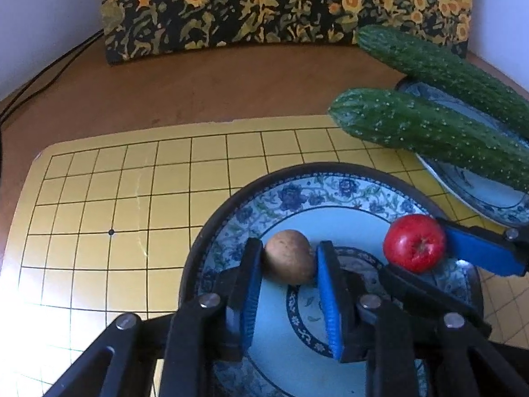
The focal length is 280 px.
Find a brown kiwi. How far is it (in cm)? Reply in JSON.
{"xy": [289, 256], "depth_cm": 11.0}
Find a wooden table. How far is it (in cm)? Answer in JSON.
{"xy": [208, 90], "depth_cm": 21.7}
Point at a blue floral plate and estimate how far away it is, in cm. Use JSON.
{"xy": [253, 202], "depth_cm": 13.9}
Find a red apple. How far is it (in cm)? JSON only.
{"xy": [415, 243], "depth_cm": 11.4}
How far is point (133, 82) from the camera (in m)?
0.220
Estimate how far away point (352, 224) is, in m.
0.145
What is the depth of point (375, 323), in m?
0.069
